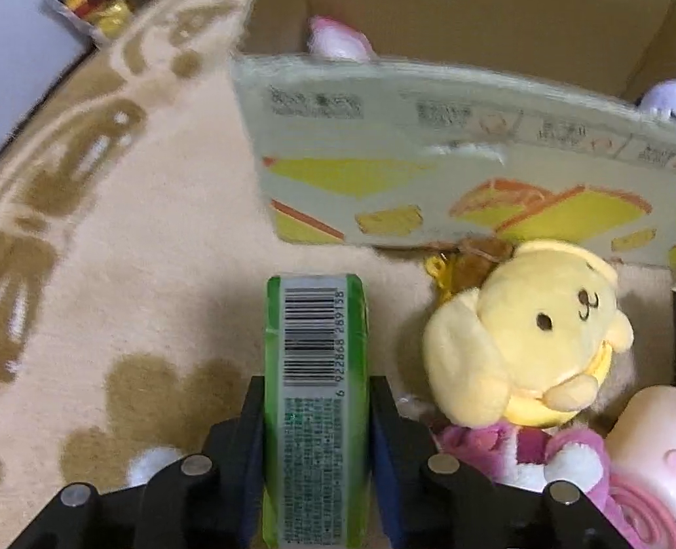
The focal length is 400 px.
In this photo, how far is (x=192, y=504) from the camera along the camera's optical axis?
0.219ft

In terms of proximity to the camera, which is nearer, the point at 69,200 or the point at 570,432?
the point at 570,432

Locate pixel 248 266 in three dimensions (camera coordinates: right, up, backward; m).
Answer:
(-0.042, 0.004, -0.189)

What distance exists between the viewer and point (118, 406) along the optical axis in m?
0.158

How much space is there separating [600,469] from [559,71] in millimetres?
253

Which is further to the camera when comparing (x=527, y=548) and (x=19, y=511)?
(x=19, y=511)

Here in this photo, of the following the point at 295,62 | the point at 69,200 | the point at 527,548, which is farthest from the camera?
the point at 69,200

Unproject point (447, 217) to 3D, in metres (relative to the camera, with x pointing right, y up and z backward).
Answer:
(0.045, 0.023, -0.160)

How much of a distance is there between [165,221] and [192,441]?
11.4cm

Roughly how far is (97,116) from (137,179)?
0.089 m

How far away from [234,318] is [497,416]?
119 mm

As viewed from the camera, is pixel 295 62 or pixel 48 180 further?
pixel 48 180

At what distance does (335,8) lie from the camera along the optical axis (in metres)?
0.206

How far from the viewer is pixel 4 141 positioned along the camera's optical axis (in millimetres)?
782

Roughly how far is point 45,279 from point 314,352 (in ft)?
0.603

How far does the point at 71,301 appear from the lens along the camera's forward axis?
181mm

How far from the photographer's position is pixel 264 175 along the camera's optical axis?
0.139 metres

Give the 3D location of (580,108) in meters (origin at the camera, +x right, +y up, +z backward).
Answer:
(0.069, 0.047, -0.092)

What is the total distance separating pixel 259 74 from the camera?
9.4 centimetres

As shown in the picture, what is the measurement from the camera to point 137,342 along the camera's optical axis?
0.172 meters

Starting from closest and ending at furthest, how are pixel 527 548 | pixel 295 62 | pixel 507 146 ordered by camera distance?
pixel 527 548 → pixel 295 62 → pixel 507 146

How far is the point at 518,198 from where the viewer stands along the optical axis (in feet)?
0.469

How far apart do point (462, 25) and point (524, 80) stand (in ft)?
0.532
